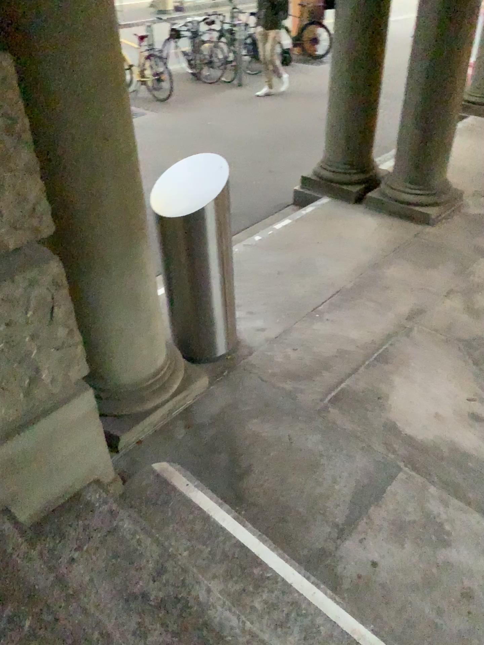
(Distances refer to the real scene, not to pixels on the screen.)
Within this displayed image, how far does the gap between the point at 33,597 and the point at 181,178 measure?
180 centimetres

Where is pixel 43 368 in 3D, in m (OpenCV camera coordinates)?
(-0.59, 0.16, 1.59)

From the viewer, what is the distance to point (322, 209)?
4.52 m

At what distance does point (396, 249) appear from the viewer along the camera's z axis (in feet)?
12.9

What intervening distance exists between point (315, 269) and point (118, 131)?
2093 mm

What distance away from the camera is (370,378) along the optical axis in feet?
9.28

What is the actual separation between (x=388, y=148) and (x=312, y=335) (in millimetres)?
1933

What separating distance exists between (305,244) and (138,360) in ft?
6.54

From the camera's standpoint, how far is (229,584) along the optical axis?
179cm

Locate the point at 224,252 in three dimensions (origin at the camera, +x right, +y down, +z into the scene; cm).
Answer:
(-8, -32, 266)

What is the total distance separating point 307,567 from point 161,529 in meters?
0.57

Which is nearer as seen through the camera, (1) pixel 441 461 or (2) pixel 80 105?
(2) pixel 80 105

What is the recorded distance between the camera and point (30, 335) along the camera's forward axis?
1513 millimetres

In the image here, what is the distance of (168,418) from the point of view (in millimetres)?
2605

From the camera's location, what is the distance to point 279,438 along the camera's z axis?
99.0 inches

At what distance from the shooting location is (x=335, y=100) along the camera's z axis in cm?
439

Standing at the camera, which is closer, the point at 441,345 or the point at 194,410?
the point at 194,410

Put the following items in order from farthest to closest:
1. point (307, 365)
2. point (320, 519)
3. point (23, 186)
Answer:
1. point (307, 365)
2. point (320, 519)
3. point (23, 186)

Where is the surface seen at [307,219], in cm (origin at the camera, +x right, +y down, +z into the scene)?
(54, -79, 437)

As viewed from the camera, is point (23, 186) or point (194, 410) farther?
point (194, 410)

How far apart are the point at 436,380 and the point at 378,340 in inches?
16.2

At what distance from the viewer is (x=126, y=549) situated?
5.74 feet

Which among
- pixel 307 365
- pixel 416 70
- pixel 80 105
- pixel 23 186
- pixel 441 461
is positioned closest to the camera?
pixel 23 186
